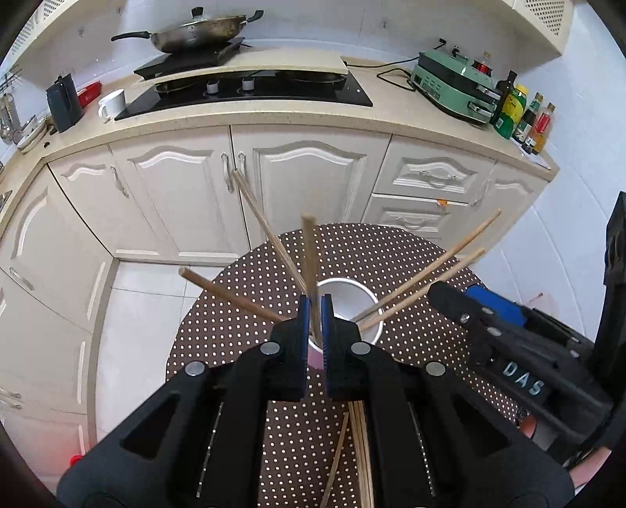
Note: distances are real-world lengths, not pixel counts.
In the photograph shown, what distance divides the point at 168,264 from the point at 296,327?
4.005ft

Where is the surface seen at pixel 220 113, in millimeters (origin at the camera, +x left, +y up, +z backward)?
(215, 294, -467)

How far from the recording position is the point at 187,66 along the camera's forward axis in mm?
455

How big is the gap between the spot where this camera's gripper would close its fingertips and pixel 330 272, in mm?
232

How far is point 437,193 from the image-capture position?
0.724 m

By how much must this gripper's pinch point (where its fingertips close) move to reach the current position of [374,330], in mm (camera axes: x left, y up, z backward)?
(-56, -47, -78)

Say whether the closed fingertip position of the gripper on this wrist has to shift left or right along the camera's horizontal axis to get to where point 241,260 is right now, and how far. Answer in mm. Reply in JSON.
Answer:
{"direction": "left", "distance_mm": 112}

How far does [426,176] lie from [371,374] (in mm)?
722

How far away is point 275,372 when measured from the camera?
7.1 centimetres

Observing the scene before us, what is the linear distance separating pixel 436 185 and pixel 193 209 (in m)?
0.802

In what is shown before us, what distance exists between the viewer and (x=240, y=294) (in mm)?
326

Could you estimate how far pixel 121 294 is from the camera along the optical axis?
0.926m

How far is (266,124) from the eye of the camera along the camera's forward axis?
51.0 cm

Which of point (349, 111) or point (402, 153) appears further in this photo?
point (402, 153)

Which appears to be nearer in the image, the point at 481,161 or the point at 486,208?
the point at 481,161

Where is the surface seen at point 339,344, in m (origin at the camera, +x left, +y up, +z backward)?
(-0.009, -0.037, -0.082)

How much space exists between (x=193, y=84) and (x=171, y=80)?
0.264 feet

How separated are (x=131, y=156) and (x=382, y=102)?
734 millimetres

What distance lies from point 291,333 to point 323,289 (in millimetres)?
148

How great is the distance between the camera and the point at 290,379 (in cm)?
6.7

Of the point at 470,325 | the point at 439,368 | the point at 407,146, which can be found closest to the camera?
the point at 439,368

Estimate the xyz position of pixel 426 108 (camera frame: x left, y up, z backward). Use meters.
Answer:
(-0.352, 0.418, -0.616)

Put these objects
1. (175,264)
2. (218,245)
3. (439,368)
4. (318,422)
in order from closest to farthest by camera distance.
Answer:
(439,368), (318,422), (218,245), (175,264)

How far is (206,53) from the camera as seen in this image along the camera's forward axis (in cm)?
45.1

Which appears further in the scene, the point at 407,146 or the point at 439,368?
the point at 407,146

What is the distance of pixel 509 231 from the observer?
916mm

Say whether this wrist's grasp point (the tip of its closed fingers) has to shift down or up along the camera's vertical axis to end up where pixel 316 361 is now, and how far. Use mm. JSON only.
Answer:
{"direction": "down", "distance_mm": 97}
